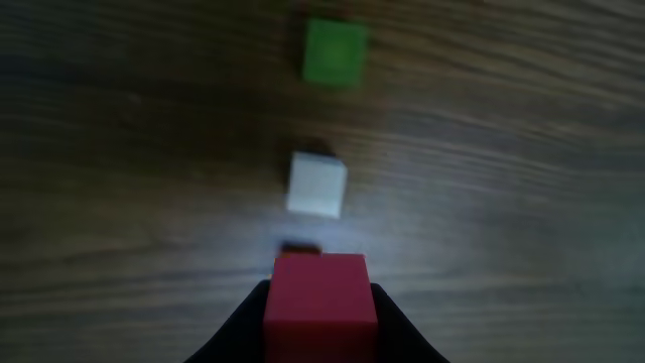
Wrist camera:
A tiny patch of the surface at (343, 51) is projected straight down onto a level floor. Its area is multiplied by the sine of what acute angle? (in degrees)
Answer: 89
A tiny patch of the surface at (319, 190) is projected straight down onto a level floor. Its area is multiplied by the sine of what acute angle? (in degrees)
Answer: 86
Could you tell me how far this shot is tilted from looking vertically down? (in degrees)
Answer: 13
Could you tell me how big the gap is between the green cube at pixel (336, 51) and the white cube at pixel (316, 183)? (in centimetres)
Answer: 3
